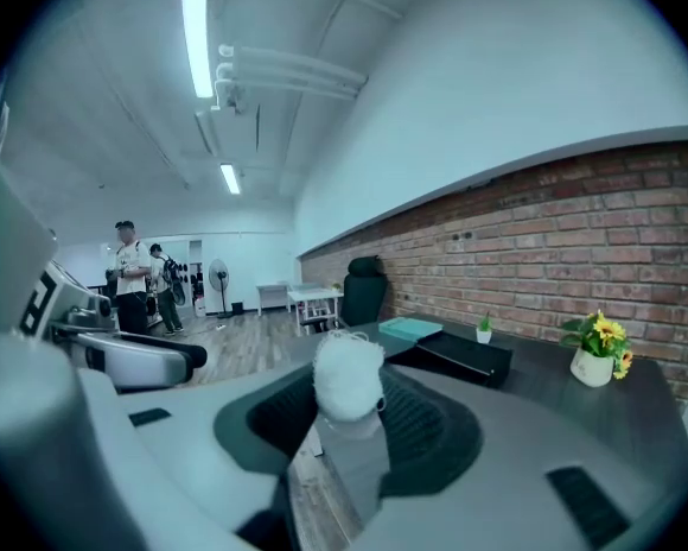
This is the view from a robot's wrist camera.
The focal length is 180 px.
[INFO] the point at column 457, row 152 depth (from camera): 0.6 m
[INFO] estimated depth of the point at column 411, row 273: 1.1 m
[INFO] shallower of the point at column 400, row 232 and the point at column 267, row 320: the point at column 400, row 232
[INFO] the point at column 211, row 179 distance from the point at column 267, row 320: 3.5 m
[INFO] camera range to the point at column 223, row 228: 3.9 m
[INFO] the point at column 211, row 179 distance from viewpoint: 3.3 m
